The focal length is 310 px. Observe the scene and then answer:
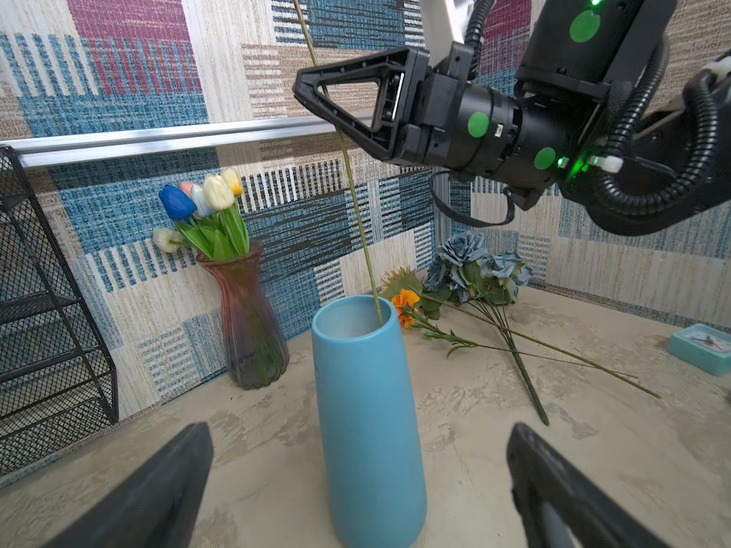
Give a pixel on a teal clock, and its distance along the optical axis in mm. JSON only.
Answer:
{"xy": [710, 348], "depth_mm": 448}

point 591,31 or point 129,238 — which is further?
point 129,238

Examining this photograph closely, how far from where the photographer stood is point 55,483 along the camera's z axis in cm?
39.4

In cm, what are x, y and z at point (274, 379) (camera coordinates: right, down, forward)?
(-15.6, 16.7, 52.3)

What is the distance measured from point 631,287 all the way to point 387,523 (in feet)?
2.097

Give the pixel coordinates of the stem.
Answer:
[352, 190]

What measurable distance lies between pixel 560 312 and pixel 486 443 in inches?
13.68

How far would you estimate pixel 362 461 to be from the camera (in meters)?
0.249

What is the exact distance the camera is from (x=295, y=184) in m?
0.612

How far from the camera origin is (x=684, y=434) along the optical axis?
1.209ft

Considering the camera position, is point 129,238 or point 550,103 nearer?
point 550,103

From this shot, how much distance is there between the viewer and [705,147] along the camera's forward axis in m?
0.181

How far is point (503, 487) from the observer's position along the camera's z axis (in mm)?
336

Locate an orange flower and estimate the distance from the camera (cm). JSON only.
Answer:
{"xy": [405, 302], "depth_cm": 61.8}

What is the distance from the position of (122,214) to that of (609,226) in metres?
0.585

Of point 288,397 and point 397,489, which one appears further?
point 288,397

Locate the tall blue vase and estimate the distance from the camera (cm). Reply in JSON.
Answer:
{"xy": [368, 417], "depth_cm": 23.7}

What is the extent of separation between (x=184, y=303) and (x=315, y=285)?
10.31 inches

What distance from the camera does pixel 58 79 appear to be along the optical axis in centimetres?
36.6

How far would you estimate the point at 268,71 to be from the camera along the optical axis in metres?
0.522

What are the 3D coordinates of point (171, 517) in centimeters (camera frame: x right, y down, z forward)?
(-5.0, 5.8, 7.8)
